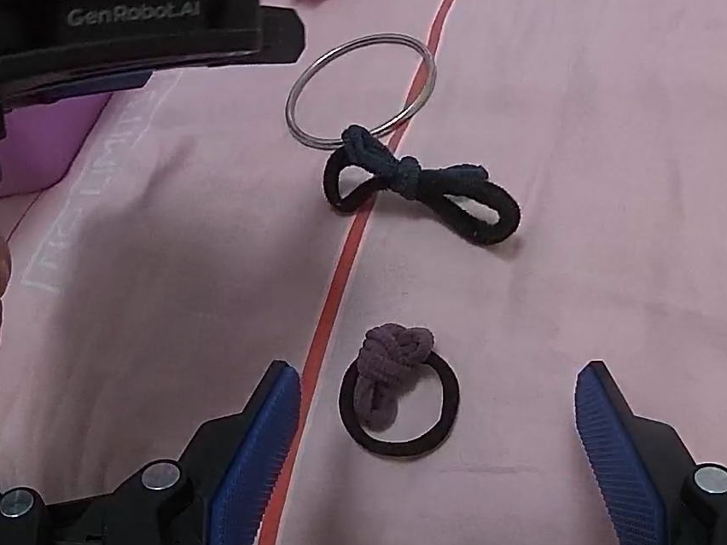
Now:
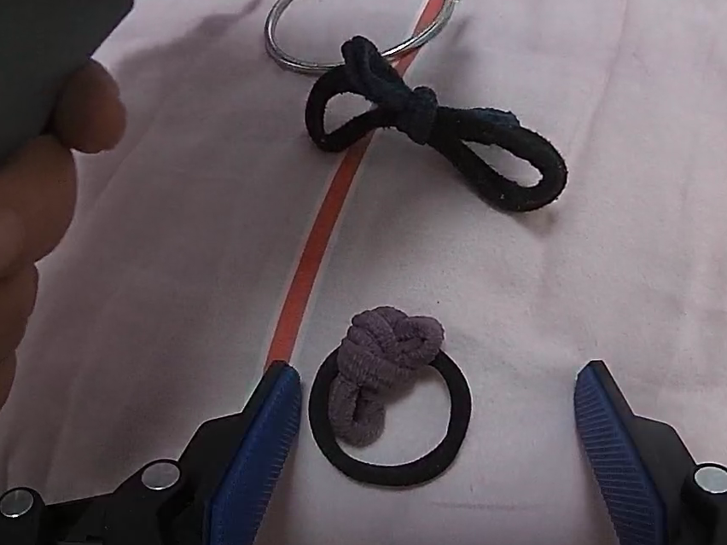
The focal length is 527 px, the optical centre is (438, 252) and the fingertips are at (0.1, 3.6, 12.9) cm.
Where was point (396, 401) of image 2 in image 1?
[405, 392]
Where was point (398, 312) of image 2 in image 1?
[398, 326]
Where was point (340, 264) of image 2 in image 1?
[357, 295]
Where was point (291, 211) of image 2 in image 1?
[319, 258]
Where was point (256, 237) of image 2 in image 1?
[294, 281]
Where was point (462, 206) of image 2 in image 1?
[447, 243]
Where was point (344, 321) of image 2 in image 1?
[360, 335]
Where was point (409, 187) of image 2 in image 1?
[406, 232]
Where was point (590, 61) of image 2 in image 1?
[548, 110]
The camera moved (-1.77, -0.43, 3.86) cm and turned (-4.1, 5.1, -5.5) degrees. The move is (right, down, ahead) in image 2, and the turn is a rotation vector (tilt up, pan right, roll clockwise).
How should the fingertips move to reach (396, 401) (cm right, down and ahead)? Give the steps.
Same point in image 1: (405, 392)
Lens distortion: small
With the camera's turn undone = (405, 392) rotated by (4.1, -5.1, 5.5) degrees = (347, 348)
Shift in y = 348 - 401 = -53 px
Pixels from centre = 348 - 252 = 96 px
Depth = (focal length * move down - pixels from centre * move ahead) / shift = (527 * (-0.43) - 96 * 3.86) / (-53) = (-226.61 - 370.56) / (-53) = -597.17 / (-53) = 11.3 cm
Right of the camera = (x - centre x) * depth / focal length = (396 - 438) * 11.3 / 527 = -0.9 cm
Down from the camera = (y - centre y) * depth / focal length = (401 - 252) * 11.3 / 527 = 3.2 cm
Offset = (right, down, depth) - fingertips = (-0.9, 3.2, 11.3) - (0.1, 3.6, 12.9) = (-1.0, -0.4, -1.6) cm
If I closed now, would that point be between the fingertips? yes
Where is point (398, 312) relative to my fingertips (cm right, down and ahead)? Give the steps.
Same point in image 1: (398, 326)
Lens distortion: small
With the camera's turn undone = (398, 326) rotated by (4.1, -5.1, 5.5) degrees = (346, 282)
Shift in x = 346 - 398 = -52 px
Pixels from centre = 346 - 438 = -92 px
Depth = (focal length * move right - pixels from centre * move ahead) / shift = (527 * (-1.77) - (-92) * 3.86) / (-52) = (-932.79 - (-355.12)) / (-52) = -577.67 / (-52) = 11.1 cm
Right of the camera = (x - centre x) * depth / focal length = (398 - 438) * 11.1 / 527 = -0.8 cm
Down from the camera = (y - centre y) * depth / focal length = (312 - 252) * 11.1 / 527 = 1.3 cm
Offset = (right, down, depth) - fingertips = (-0.8, 1.3, 11.1) - (0.1, 3.6, 12.9) = (-0.9, -2.3, -1.8) cm
If I closed now, would that point be between the fingertips? no
